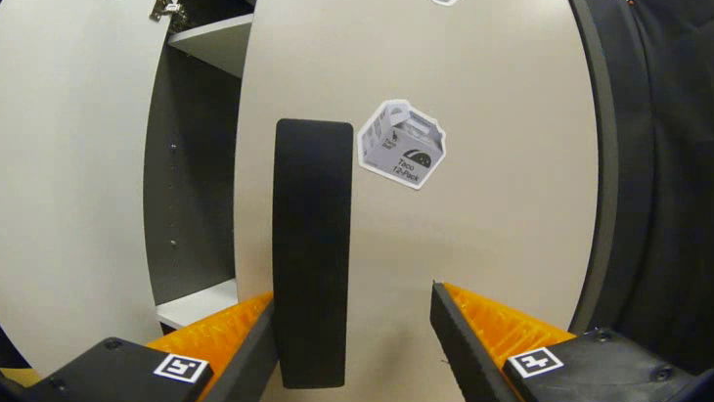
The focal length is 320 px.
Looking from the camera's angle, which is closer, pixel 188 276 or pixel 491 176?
pixel 491 176

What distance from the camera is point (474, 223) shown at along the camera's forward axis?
176 mm

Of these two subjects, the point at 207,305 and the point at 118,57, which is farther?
the point at 207,305

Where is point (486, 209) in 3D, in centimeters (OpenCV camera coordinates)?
(7.7, 0.8, 17.5)

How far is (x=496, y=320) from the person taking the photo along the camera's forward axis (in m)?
0.11

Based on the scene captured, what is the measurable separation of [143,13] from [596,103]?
505mm

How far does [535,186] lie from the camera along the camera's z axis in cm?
17.5

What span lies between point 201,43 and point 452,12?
1.167 ft

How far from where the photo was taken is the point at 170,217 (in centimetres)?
40.1

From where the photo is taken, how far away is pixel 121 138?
294 millimetres

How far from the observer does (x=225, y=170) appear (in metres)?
0.52

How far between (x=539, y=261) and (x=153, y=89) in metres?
0.47

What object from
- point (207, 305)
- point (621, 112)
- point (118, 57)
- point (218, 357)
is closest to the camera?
point (218, 357)

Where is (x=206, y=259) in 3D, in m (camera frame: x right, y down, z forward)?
(-0.254, 0.124, 0.487)

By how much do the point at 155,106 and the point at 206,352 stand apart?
15.31 inches

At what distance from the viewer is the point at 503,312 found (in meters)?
0.11

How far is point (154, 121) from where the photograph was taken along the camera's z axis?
34.5cm
